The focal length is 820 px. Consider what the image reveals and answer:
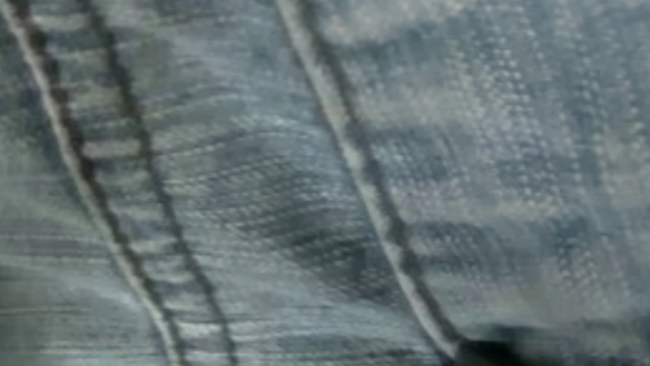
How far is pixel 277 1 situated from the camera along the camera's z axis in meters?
0.077

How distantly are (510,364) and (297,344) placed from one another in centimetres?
2.3

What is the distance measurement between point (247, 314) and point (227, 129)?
2.5cm

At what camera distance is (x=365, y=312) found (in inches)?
3.83

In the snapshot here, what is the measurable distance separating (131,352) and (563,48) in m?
0.063

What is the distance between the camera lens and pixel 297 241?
9.1cm

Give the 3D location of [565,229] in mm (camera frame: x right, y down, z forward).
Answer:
(24, 4, 92)

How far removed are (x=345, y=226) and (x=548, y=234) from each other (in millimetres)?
21

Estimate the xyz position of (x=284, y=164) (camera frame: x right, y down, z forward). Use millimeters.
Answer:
(-4, -2, 87)

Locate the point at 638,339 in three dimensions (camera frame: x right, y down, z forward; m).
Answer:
(0.033, 0.016, 0.100)

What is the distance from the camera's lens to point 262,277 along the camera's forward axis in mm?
94

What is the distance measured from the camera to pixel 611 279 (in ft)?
0.313

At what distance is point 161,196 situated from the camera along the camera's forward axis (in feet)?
0.293

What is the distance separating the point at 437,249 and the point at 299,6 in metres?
0.031

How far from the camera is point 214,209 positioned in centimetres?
9.0

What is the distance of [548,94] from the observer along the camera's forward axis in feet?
0.275

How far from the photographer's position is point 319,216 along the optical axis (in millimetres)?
90
